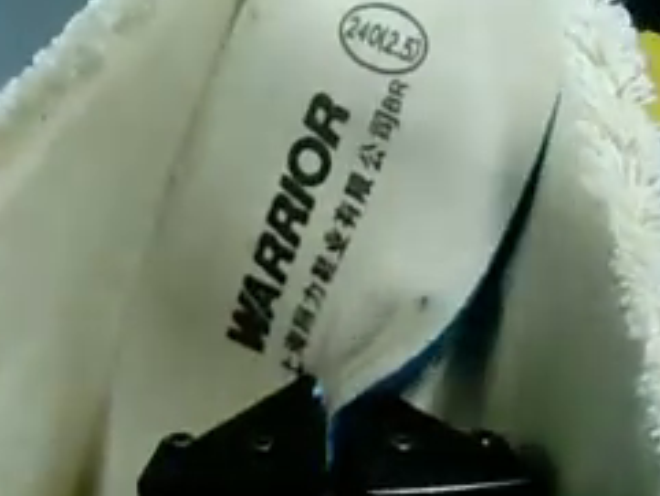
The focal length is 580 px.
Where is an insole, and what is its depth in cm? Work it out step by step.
Location: (351, 176)
Edges: (167, 190), (461, 311)
Size in the image = sqrt((461 - 167)^2 + (311 - 190)^2) = 318 px
Physical size ≈ 6.1 cm
Distance from the camera = focal length * physical size / size in the image = 580 * 6.1 / 318 = 11.1 cm
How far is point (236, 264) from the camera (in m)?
0.111
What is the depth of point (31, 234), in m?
0.074
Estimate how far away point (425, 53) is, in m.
0.101
